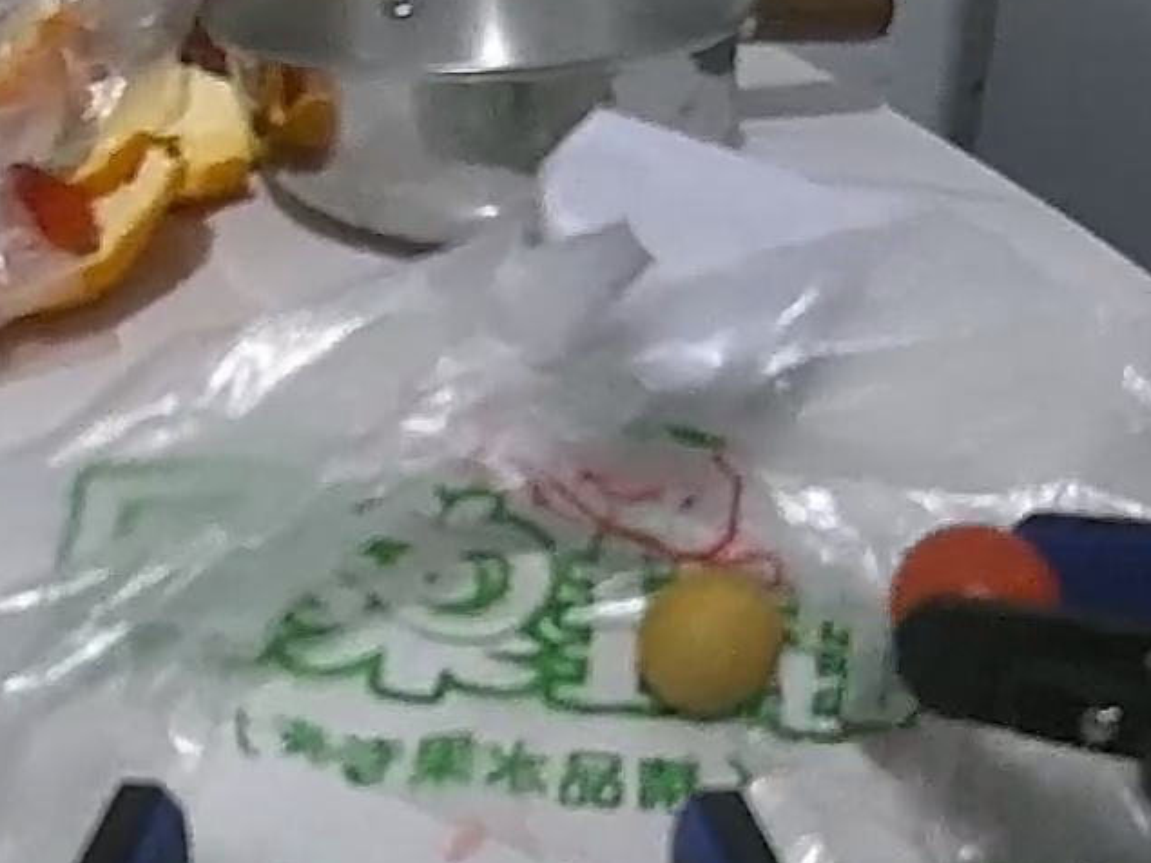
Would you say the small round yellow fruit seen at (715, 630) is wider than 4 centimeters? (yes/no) no
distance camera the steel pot 27.7 centimeters
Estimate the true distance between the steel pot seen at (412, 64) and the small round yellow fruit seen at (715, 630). 17.8 centimeters
